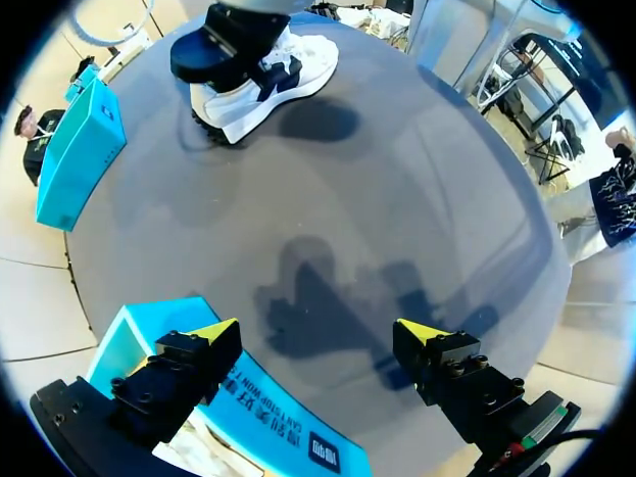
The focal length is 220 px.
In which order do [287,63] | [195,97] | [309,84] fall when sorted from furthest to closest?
1. [309,84]
2. [287,63]
3. [195,97]

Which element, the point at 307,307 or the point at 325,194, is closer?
the point at 307,307

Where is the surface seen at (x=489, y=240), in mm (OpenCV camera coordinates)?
(285, 3, 276)

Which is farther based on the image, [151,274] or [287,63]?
[151,274]

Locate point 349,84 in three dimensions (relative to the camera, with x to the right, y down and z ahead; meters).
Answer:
(0.058, -0.285, 0.322)

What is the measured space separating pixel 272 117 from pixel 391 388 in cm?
45.4

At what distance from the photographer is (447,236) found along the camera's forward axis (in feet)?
0.909

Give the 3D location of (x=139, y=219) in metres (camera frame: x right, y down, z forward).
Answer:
(-0.312, -0.035, 0.281)

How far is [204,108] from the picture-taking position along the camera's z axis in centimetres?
22.3

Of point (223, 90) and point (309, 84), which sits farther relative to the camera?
point (309, 84)

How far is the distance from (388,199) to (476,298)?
211 millimetres

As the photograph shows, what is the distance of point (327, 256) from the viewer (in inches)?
10.71

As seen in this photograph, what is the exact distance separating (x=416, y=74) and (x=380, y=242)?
394 millimetres

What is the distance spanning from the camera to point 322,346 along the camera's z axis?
0.831 ft

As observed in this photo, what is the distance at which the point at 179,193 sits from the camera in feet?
0.942

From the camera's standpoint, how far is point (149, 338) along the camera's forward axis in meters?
0.126

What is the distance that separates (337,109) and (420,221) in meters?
0.221

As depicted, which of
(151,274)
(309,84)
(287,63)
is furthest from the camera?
(309,84)

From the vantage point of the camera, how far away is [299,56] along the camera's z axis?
0.825 feet

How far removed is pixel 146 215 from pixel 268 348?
296 millimetres

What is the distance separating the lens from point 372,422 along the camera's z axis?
23.1 centimetres

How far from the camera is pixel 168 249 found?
273 millimetres

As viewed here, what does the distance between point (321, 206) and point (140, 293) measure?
1.079 feet
